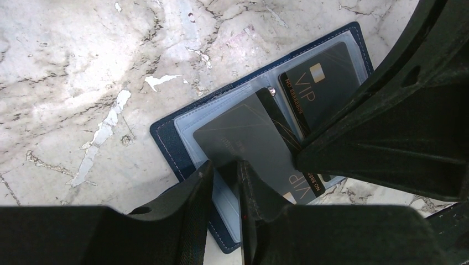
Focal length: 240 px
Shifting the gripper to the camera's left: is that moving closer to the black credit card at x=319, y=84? no
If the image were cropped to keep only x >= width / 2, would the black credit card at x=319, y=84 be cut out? no
